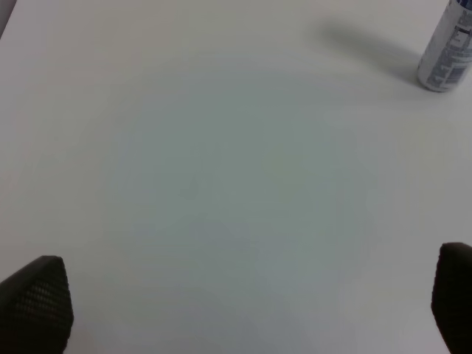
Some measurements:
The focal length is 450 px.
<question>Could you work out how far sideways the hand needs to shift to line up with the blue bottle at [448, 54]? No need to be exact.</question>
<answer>The TCP must translate sideways to align with the blue bottle at [448, 54], by 21 cm right.</answer>
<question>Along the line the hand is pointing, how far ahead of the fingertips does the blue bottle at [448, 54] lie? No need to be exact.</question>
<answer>Moving straight along its axis, the tool tip reaches the level of the blue bottle at [448, 54] after 36 cm.</answer>
